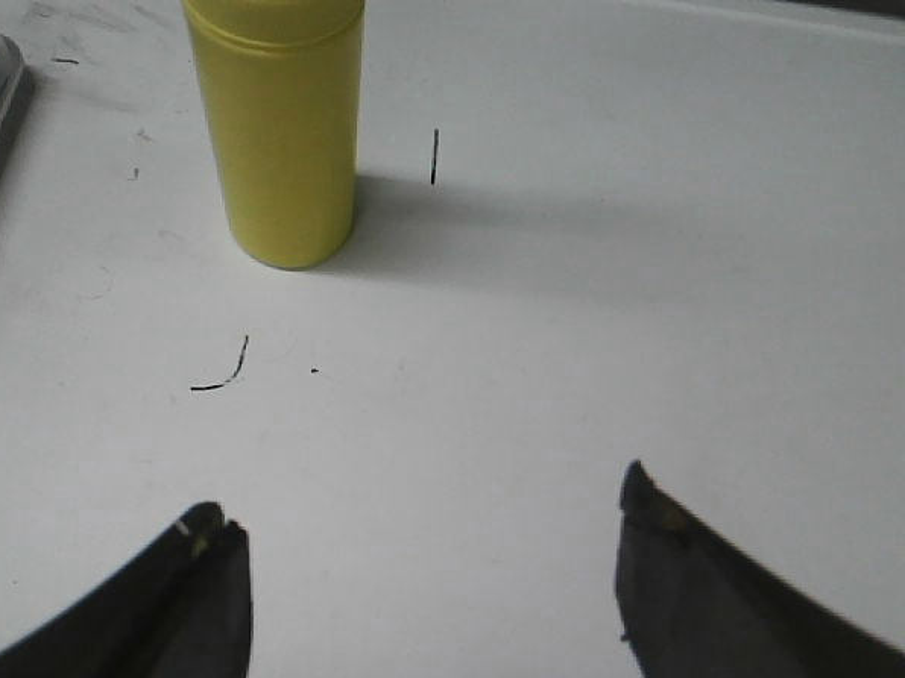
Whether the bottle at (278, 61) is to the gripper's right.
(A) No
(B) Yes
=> (A) No
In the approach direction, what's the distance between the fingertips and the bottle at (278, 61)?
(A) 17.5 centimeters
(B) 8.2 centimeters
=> (A) 17.5 centimeters
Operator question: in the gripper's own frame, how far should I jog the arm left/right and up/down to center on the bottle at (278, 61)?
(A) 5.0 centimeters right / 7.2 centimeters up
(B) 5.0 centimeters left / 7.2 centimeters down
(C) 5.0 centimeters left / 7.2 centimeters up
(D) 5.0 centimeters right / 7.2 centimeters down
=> (C) 5.0 centimeters left / 7.2 centimeters up
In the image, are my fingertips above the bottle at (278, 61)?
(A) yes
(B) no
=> (B) no
